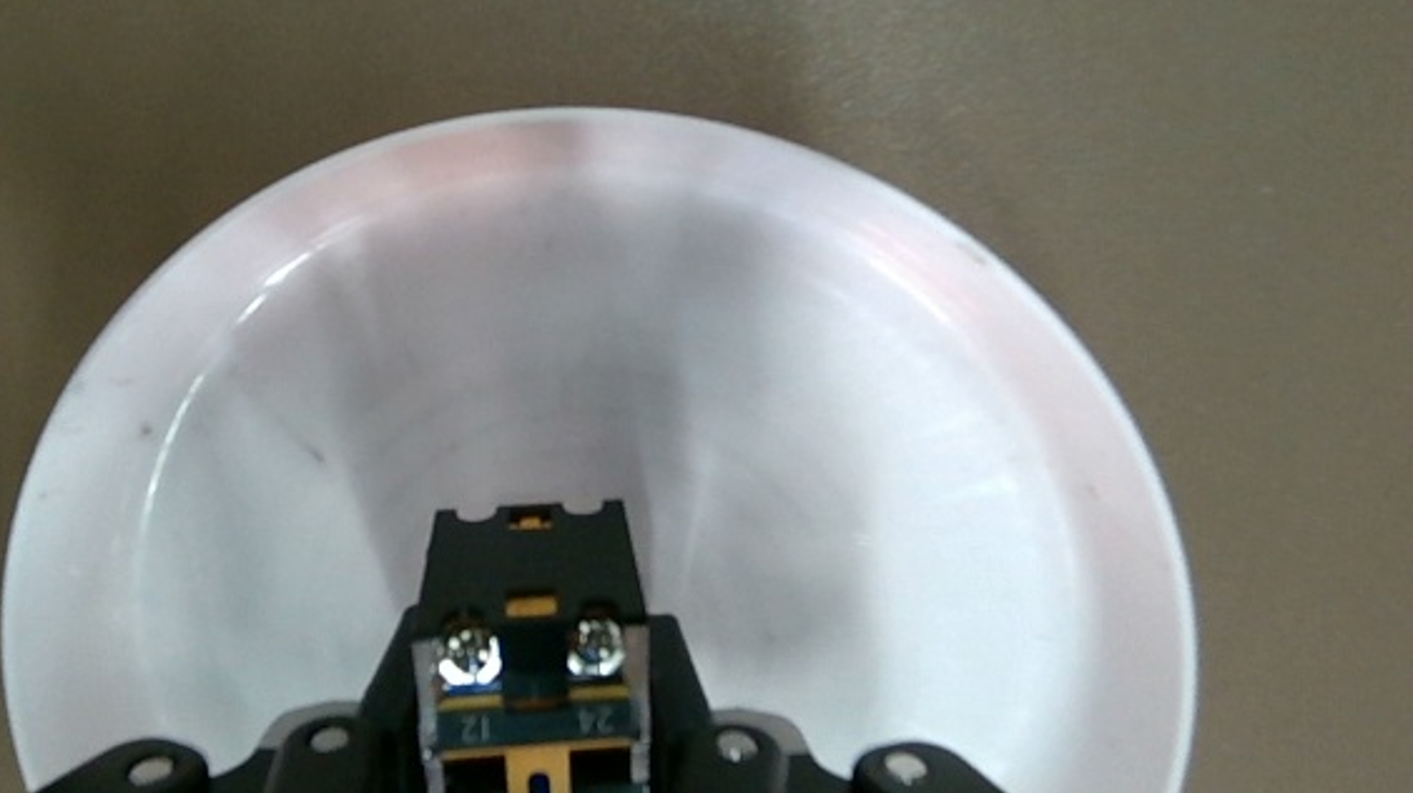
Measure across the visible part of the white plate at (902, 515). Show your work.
Real size ≈ 16.8 cm
Edge pixels: (50, 421), (1172, 526)
Size in the image = √((1172 - 50)² + (526 - 421)²) = 1127 px
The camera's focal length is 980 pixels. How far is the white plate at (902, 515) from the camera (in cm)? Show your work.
Distance = focal length × real size / size in the image = 980 × 16.8 / 1127 = 14.6 cm
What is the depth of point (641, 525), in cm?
15.8
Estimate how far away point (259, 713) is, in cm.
16.4
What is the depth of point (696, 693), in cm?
11.9
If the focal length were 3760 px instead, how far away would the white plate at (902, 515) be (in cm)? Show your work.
Distance = focal length × real size / size in the image = 3760 × 16.8 / 1127 = 56.0 cm
